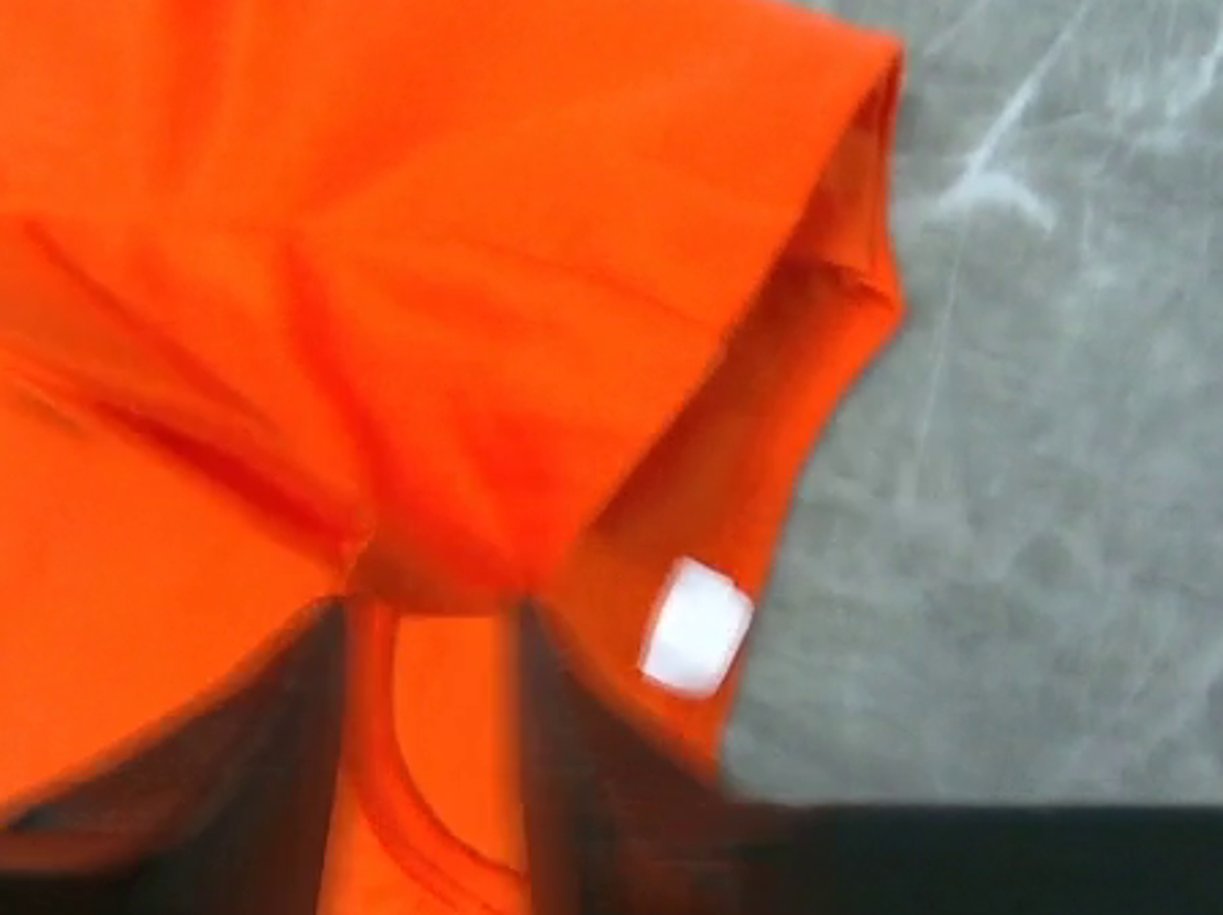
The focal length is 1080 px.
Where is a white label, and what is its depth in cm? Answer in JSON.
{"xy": [701, 619], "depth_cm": 22.8}
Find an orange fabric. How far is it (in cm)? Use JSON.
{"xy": [107, 265], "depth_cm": 24.4}
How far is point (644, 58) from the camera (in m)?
0.215
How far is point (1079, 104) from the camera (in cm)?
23.0
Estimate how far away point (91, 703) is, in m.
0.248
